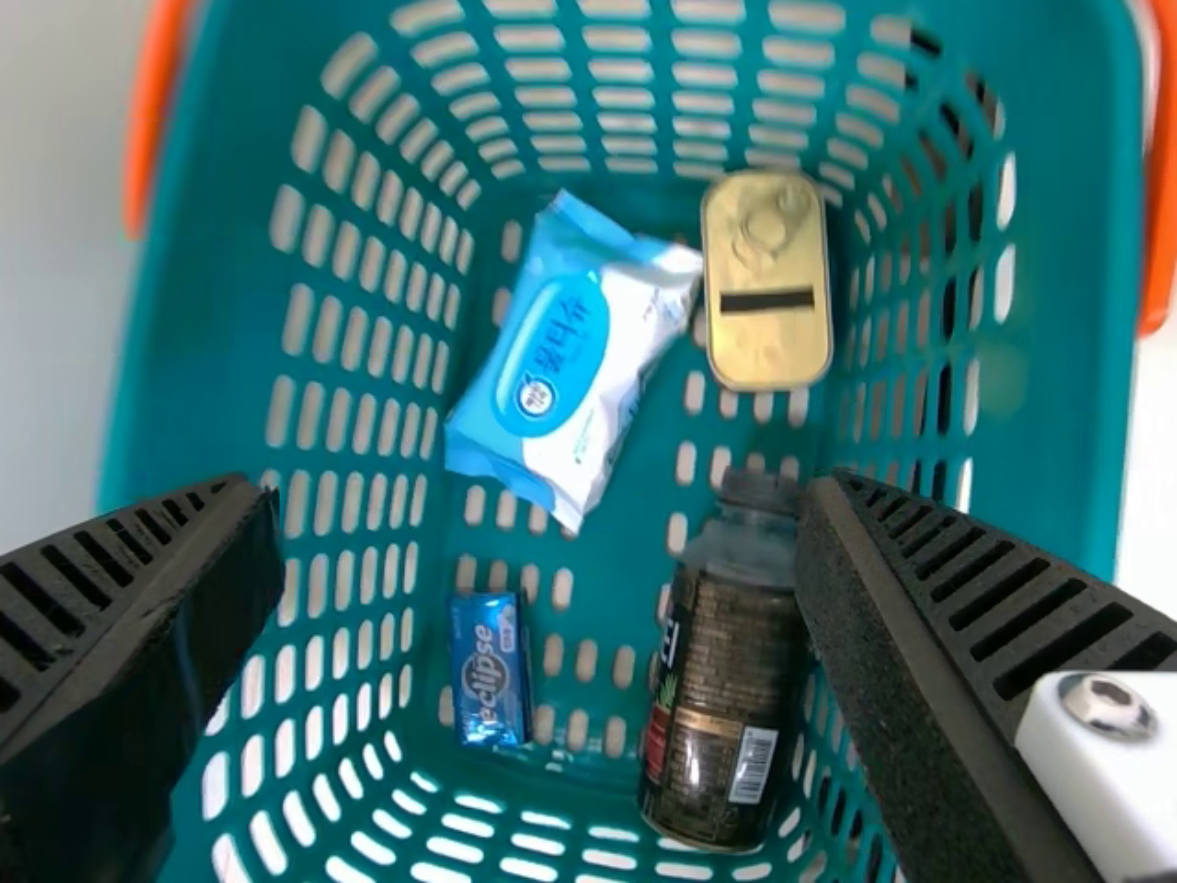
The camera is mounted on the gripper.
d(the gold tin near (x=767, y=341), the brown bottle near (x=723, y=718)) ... 0.17 m
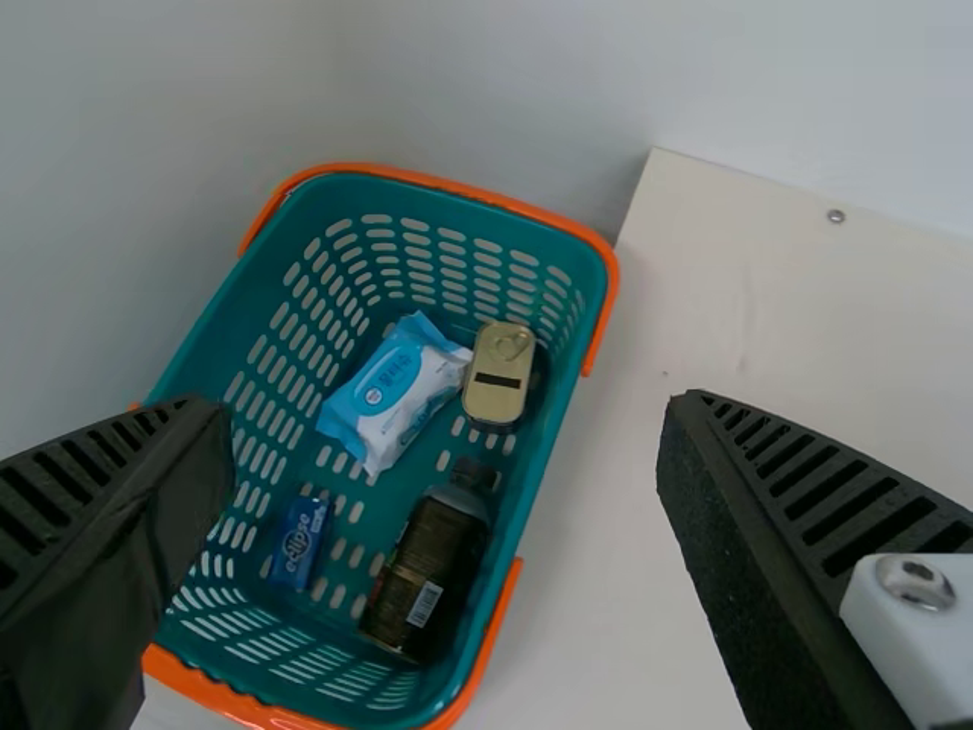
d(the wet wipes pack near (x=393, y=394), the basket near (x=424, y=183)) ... 0.19 m
